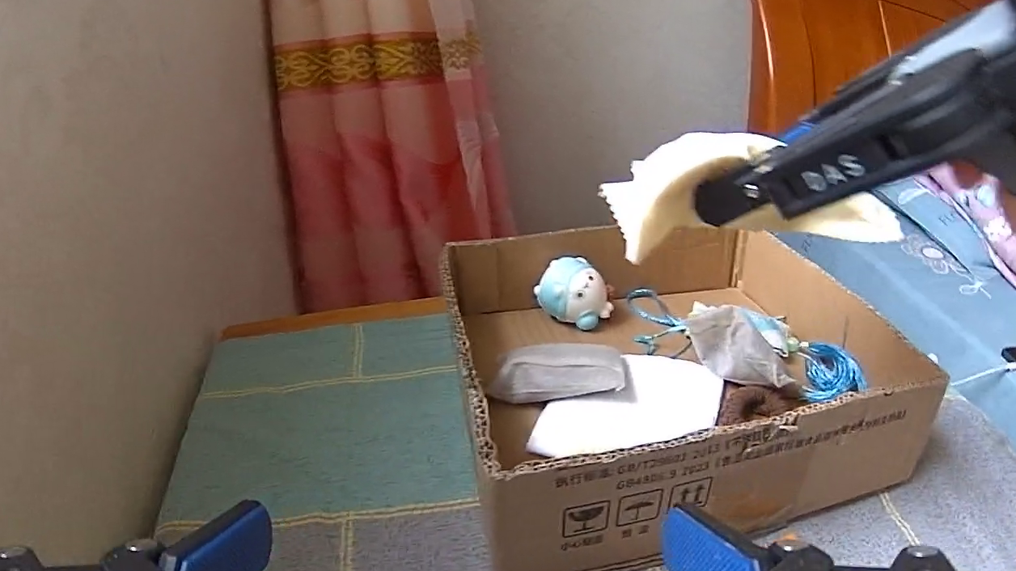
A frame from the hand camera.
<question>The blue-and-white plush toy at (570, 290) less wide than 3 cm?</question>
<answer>no</answer>
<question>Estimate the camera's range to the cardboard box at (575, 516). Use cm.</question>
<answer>~23.8 cm</answer>
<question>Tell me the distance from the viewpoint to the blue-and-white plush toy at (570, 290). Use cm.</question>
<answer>~40.7 cm</answer>
